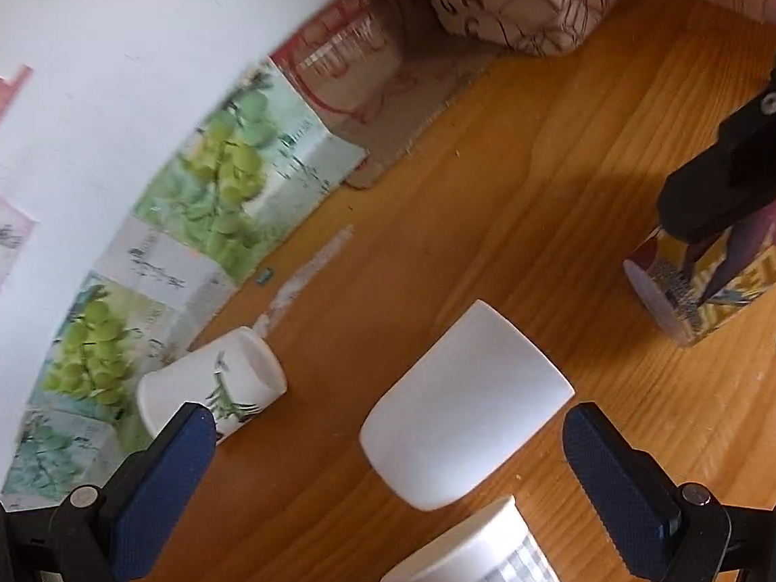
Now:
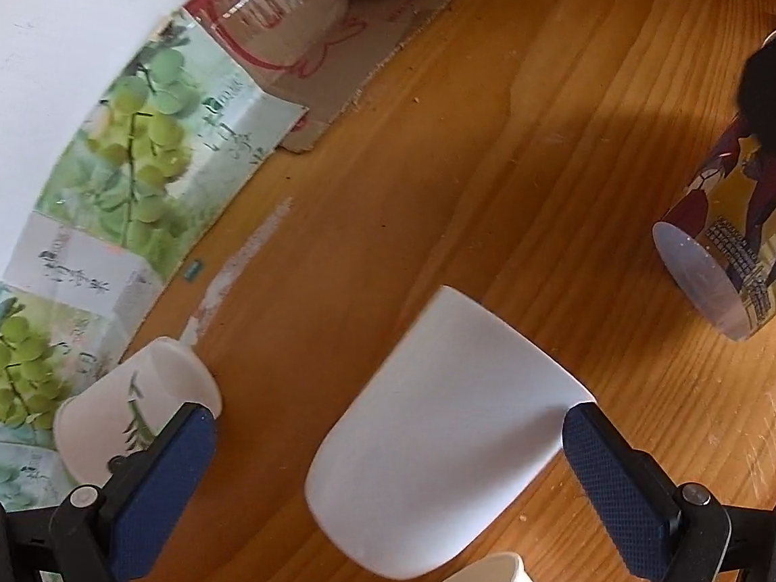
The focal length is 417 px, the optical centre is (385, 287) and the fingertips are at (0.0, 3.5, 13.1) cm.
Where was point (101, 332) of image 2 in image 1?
[171, 323]
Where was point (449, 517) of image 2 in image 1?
[463, 471]
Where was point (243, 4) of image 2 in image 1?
[317, 57]
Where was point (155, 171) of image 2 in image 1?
[236, 191]
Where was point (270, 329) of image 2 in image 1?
[332, 327]
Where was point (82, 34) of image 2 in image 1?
[183, 72]
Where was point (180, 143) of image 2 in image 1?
[258, 170]
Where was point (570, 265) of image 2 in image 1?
[565, 289]
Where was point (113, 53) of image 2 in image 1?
[210, 90]
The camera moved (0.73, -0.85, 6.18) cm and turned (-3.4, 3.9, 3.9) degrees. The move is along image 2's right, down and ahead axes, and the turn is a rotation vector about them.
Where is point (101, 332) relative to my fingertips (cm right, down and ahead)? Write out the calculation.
Match in image 1: (171, 323)
Lens distortion: too large to triangulate
Depth ≈ 27.1 cm
Right of the camera ≈ -22.4 cm
Down from the camera ≈ 3.6 cm
From the fingertips = (right, down, depth) − fingertips = (-22.4, 3.6, 27.1) − (0.0, 3.5, 13.1) = (-22.4, 0.1, 14.0) cm
Is that point where the fingertips would close? no
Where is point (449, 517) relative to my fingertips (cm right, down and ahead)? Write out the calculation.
Match in image 1: (463, 471)
Lens distortion: too large to triangulate
Depth ≈ 11.1 cm
Right of the camera ≈ 2.0 cm
Down from the camera ≈ 6.9 cm
From the fingertips = (right, down, depth) − fingertips = (2.0, 6.9, 11.1) − (0.0, 3.5, 13.1) = (2.0, 3.4, -2.0) cm
Is that point where the fingertips would close? no
